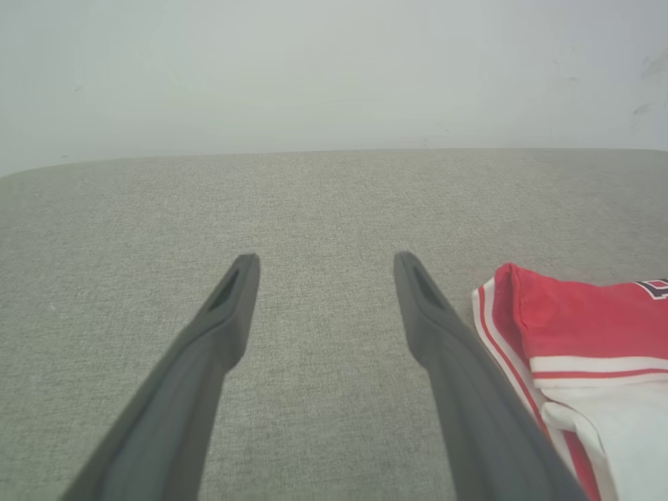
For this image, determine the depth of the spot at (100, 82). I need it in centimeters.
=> 50.6 cm
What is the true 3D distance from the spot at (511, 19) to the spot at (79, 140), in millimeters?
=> 744 mm
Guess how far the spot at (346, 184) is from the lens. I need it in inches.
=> 14.7 in
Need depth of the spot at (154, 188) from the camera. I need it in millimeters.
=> 358 mm
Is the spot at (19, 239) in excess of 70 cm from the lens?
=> No
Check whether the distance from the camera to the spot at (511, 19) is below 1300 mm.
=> Yes
